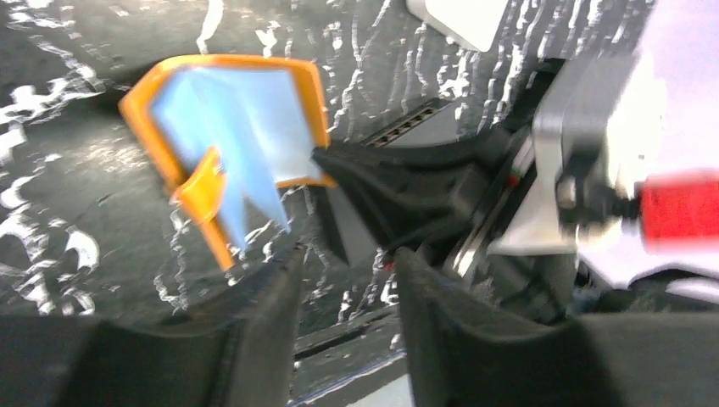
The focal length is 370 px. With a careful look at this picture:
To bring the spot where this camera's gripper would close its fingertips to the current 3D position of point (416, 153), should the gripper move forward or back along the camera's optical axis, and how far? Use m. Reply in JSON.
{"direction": "forward", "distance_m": 0.052}

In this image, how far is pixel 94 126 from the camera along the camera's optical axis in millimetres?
198

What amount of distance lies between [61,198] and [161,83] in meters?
0.088

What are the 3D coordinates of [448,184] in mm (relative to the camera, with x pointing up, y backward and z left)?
(10, -166, -43)

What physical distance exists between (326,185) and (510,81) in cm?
29.8

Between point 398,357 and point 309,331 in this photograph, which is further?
point 398,357

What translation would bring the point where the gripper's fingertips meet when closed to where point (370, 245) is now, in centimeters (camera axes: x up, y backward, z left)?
(-1.9, -20.1, -1.9)

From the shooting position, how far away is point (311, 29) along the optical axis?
10.01 inches

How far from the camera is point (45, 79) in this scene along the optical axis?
0.584ft

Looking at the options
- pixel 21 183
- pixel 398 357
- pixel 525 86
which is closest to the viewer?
pixel 21 183

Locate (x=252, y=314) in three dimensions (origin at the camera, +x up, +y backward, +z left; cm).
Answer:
(-2.3, -8.0, 2.2)

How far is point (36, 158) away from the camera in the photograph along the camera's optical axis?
187mm

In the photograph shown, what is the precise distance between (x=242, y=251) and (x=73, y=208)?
0.383 feet

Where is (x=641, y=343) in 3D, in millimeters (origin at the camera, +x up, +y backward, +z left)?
(-12, -32, -26)

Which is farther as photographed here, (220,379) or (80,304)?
(80,304)

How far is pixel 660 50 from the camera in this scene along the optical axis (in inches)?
25.60

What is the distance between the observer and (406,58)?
12.62 inches

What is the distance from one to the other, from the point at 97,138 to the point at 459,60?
0.317 metres

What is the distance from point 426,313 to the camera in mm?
90

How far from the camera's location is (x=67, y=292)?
0.728 feet

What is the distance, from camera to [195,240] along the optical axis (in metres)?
0.262

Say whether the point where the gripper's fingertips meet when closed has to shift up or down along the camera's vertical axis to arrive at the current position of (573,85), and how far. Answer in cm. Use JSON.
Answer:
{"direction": "up", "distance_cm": 5.6}

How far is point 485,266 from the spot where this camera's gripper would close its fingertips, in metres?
0.063

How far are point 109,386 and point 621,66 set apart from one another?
148mm

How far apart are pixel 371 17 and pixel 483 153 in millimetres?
176

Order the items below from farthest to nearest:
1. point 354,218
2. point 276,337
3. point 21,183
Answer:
1. point 354,218
2. point 21,183
3. point 276,337

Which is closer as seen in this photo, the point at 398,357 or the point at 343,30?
the point at 343,30
